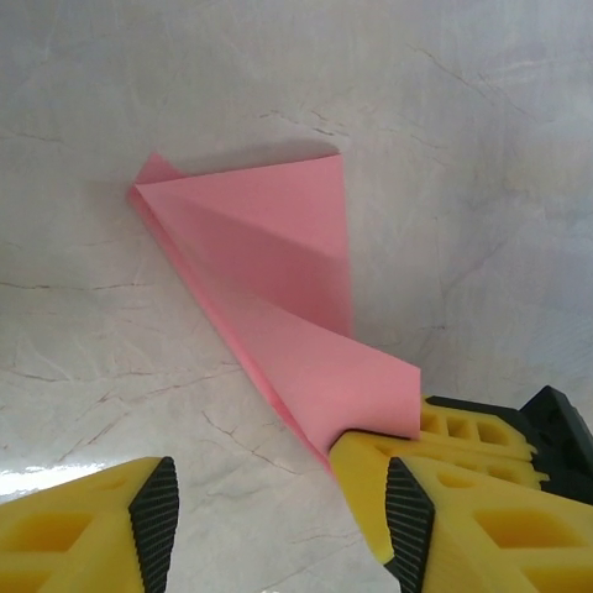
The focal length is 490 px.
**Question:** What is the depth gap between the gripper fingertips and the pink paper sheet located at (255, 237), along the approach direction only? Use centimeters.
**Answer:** 8.0 centimeters

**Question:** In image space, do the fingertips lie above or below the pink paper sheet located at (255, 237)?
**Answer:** below

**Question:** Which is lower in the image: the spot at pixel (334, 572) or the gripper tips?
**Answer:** the spot at pixel (334, 572)

